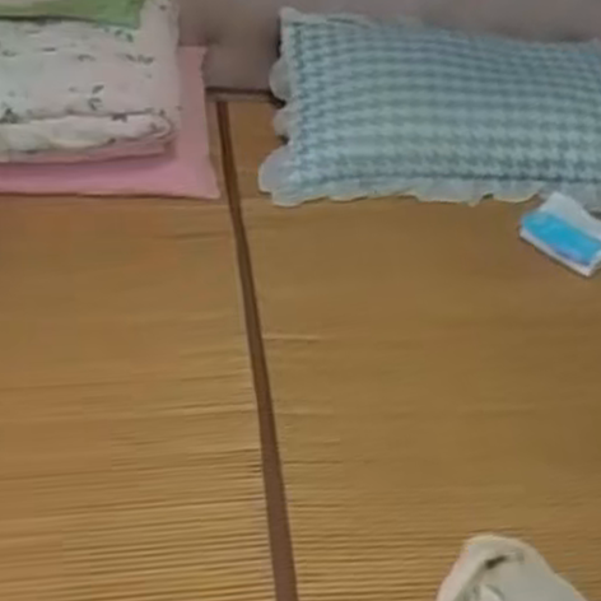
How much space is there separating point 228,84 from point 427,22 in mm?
453

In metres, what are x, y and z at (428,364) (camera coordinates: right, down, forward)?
(0.212, 0.106, 1.583)

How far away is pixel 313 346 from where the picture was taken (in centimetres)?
159.6

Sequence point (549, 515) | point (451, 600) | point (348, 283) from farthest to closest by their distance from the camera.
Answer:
point (348, 283)
point (549, 515)
point (451, 600)

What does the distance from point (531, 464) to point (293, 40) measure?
1014 mm

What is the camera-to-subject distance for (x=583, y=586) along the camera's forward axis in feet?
4.25

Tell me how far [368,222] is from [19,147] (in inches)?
25.64

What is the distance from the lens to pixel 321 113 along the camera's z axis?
183.8cm

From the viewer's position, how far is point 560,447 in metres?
1.45

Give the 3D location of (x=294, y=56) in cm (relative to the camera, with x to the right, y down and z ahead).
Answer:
(-1.2, -49.7, 191.8)

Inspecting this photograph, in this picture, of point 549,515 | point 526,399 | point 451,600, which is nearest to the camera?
point 451,600

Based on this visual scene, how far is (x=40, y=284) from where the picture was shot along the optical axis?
60.52 inches

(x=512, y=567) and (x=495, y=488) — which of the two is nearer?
(x=512, y=567)

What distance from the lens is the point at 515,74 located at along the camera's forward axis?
1.89 m

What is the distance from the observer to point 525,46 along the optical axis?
196.3 cm

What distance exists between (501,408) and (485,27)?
1003 mm

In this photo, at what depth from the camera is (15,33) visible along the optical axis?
1.62m

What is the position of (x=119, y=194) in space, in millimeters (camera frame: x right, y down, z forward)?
(-328, -192, 1708)

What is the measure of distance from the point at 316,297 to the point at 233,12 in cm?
71.3

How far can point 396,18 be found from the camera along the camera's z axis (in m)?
2.03

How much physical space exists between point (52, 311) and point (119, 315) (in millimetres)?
104

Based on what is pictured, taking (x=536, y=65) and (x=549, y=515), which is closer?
(x=549, y=515)
